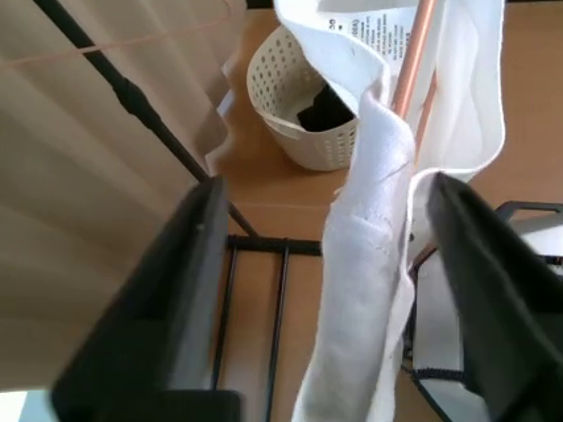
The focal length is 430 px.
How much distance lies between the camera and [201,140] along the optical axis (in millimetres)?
1315

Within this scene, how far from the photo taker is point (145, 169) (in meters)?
1.054

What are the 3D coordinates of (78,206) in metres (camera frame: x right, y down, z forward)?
(-0.380, -0.009, 0.821)

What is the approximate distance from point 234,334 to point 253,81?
2.309 ft

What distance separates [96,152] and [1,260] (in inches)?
11.33

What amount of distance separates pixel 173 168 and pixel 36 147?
0.480 metres

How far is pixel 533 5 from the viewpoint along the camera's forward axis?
140.0 centimetres

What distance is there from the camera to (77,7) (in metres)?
0.746

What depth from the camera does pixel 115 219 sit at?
92.8 centimetres

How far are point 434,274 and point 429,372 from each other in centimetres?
20.5

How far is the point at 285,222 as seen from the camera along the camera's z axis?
130.9 centimetres

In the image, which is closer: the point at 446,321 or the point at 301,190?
the point at 446,321

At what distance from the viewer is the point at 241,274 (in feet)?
4.183

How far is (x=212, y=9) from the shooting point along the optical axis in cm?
131.2

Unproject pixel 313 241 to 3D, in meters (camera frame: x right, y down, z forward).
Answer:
(0.091, 0.088, 1.252)

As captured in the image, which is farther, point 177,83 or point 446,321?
point 177,83

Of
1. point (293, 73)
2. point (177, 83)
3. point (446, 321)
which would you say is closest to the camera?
point (446, 321)

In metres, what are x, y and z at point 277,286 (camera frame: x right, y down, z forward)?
(-0.011, 0.215, 1.244)

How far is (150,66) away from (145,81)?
3.6 centimetres

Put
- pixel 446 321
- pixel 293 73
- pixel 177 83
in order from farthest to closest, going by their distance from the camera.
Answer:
1. pixel 293 73
2. pixel 177 83
3. pixel 446 321

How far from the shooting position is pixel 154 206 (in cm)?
104.7

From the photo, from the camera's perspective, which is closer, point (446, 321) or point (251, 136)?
point (446, 321)

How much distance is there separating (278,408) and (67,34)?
1000 mm
